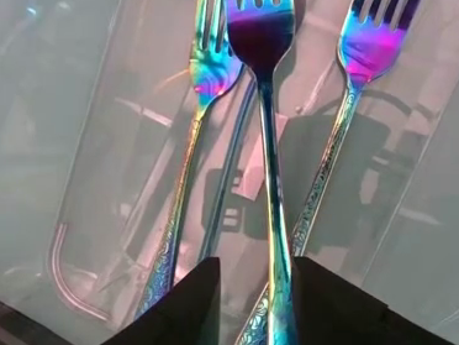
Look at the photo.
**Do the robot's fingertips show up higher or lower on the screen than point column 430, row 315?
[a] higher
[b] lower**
a

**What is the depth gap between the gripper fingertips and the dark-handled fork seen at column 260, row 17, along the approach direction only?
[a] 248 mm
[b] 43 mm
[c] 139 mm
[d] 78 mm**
d

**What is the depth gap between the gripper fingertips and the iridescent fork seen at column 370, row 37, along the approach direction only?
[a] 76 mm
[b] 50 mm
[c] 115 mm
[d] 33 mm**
a

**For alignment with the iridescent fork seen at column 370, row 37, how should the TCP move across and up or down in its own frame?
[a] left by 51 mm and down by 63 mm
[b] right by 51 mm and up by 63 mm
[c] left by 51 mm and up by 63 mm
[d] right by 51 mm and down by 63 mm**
b

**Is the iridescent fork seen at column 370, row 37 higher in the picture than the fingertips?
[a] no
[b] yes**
b

